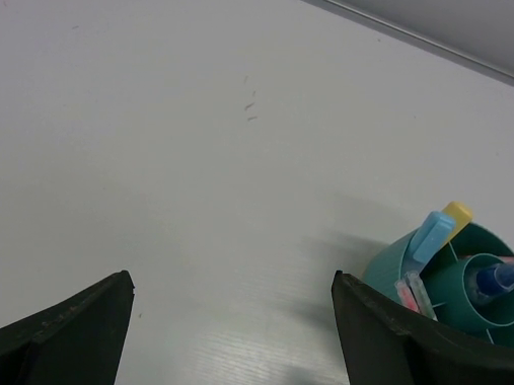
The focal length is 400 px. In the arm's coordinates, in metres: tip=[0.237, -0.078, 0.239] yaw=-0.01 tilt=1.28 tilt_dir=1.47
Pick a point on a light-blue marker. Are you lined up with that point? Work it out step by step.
Light-blue marker: pixel (429, 238)
Going straight down, the gripper lands at: (167, 352)
Error right in the image ≈ 0.203 m
Error up in the image ≈ 0.085 m
Image right, in the arm's axes = (cos(yaw), sin(yaw)) = (cos(-0.01), sin(-0.01)) = (1.000, -0.010)
Image up, in the arm's axes = (-sin(yaw), cos(yaw)) = (0.010, 1.000)
Move = error right · image right + error up · image up = 0.203 · (1.000, -0.010) + 0.085 · (0.010, 1.000) = (0.204, 0.083) m
New position = tip + move = (0.237, -0.078) + (0.204, 0.083) = (0.441, 0.005) m
Length of the move = √(0.204² + 0.083²) = 0.220 m
Lined up (within 0.02 m)? 0.220 ≥ 0.02, so no
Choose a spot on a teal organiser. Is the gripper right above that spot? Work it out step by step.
Teal organiser: pixel (507, 323)
Going straight down, the gripper lands at: (167, 352)
Error right in the image ≈ 0.259 m
Error up in the image ≈ 0.014 m
Image right, in the arm's axes = (cos(yaw), sin(yaw)) = (cos(-0.01), sin(-0.01)) = (1.000, -0.010)
Image up, in the arm's axes = (-sin(yaw), cos(yaw)) = (0.010, 1.000)
Move = error right · image right + error up · image up = 0.259 · (1.000, -0.010) + 0.014 · (0.010, 1.000) = (0.259, 0.011) m
New position = tip + move = (0.237, -0.078) + (0.259, 0.011) = (0.496, -0.067) m
Length of the move = √(0.259² + 0.011²) = 0.259 m
Lined up (within 0.02 m)? 0.259 ≥ 0.02, so no
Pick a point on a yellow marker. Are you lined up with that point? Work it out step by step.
Yellow marker: pixel (455, 210)
Going straight down, the gripper lands at: (167, 352)
Error right in the image ≈ 0.224 m
Error up in the image ≈ 0.108 m
Image right, in the arm's axes = (cos(yaw), sin(yaw)) = (cos(-0.01), sin(-0.01)) = (1.000, -0.010)
Image up, in the arm's axes = (-sin(yaw), cos(yaw)) = (0.010, 1.000)
Move = error right · image right + error up · image up = 0.224 · (1.000, -0.010) + 0.108 · (0.010, 1.000) = (0.225, 0.106) m
New position = tip + move = (0.237, -0.078) + (0.225, 0.106) = (0.462, 0.028) m
Length of the move = √(0.225² + 0.106²) = 0.249 m
Lined up (within 0.02 m)? 0.249 ≥ 0.02, so no
